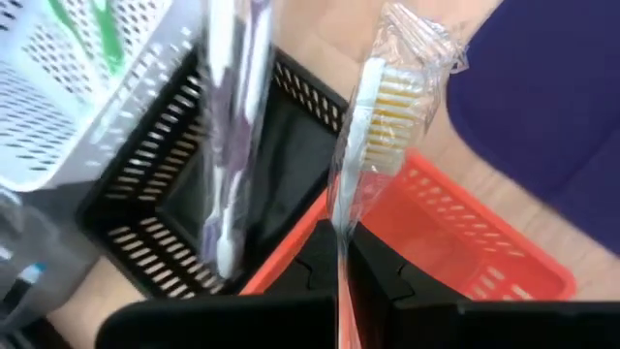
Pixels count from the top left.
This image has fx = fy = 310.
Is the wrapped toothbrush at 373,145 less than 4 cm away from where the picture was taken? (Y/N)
N.
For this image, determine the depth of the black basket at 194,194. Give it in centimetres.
22.9 cm.
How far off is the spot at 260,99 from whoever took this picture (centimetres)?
16.8 cm.
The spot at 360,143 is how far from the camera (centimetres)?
9.2 cm.
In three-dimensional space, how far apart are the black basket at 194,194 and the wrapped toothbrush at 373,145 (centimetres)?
17.4 cm.
